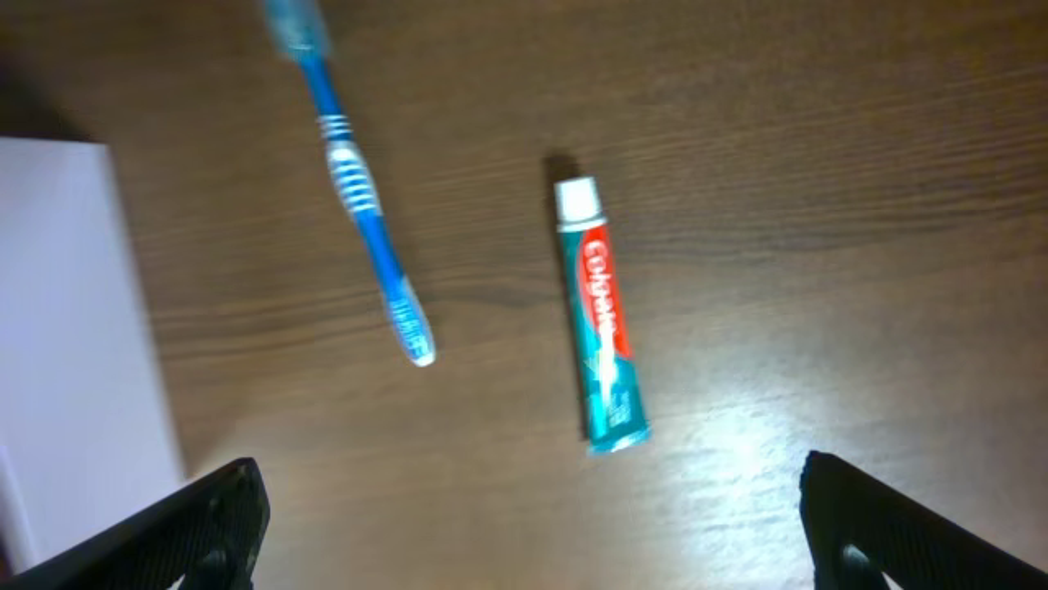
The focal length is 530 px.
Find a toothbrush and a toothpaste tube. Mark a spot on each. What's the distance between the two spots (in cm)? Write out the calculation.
Toothbrush: pixel (405, 310), depth ≈ 26.6 cm
Toothpaste tube: pixel (616, 423), depth ≈ 27.7 cm
Offset across the image ≈ 12.3 cm
Depth offset = 27.7 - 26.6 = 1.1 cm
Straight-line distance = √(offset across the image² + depth offset²) = √(12.3² + 1.1²) = 12.3 cm
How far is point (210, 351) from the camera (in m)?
0.28
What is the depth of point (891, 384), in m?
0.28
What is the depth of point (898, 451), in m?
0.29
